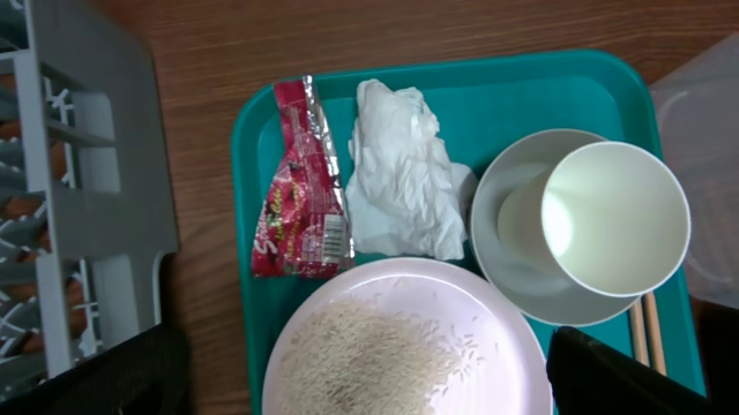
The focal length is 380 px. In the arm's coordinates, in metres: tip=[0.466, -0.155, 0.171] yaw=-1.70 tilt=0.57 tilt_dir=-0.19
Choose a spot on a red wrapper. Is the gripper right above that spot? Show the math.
Red wrapper: pixel (299, 183)
Spot straight below the gripper: (359, 284)
Error right in the image ≈ -0.042 m
Error up in the image ≈ 0.068 m
Image right, in the arm's axes = (cos(yaw), sin(yaw)) = (cos(-1.70), sin(-1.70)) = (-0.129, -0.992)
Image up, in the arm's axes = (-sin(yaw), cos(yaw)) = (0.992, -0.129)
Move = error right × image right + error up × image up = -0.042 × (-0.129, -0.992) + 0.068 × (0.992, -0.129) = (0.073, 0.033) m
New position = tip + move = (0.466, -0.155) + (0.073, 0.033) = (0.539, -0.122) m
Length of the move = √(0.073² + 0.033²) = 0.080 m
Lined up (within 0.02 m)? 0.080 ≥ 0.02, so no
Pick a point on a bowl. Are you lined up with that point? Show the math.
Bowl: pixel (521, 277)
Spot straight below the gripper: (359, 284)
Error right in the image ≈ 0.109 m
Error up in the image ≈ 0.006 m
Image right, in the arm's axes = (cos(yaw), sin(yaw)) = (cos(-1.70), sin(-1.70)) = (-0.129, -0.992)
Image up, in the arm's axes = (-sin(yaw), cos(yaw)) = (0.992, -0.129)
Move = error right × image right + error up × image up = 0.109 × (-0.129, -0.992) + 0.006 × (0.992, -0.129) = (-0.008, -0.109) m
New position = tip + move = (0.466, -0.155) + (-0.008, -0.109) = (0.458, -0.264) m
Length of the move = √((-0.008)² + (-0.109)²) = 0.109 m
Lined up (within 0.02 m)? 0.109 ≥ 0.02, so no
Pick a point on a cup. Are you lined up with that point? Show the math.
Cup: pixel (611, 219)
Spot straight below the gripper: (359, 284)
Error right in the image ≈ 0.149 m
Error up in the image ≈ 0.043 m
Image right, in the arm's axes = (cos(yaw), sin(yaw)) = (cos(-1.70), sin(-1.70)) = (-0.129, -0.992)
Image up, in the arm's axes = (-sin(yaw), cos(yaw)) = (0.992, -0.129)
Move = error right × image right + error up × image up = 0.149 × (-0.129, -0.992) + 0.043 × (0.992, -0.129) = (0.023, -0.153) m
New position = tip + move = (0.466, -0.155) + (0.023, -0.153) = (0.489, -0.308) m
Length of the move = √(0.023² + (-0.153)²) = 0.155 m
Lined up (within 0.02 m)? 0.155 ≥ 0.02, so no
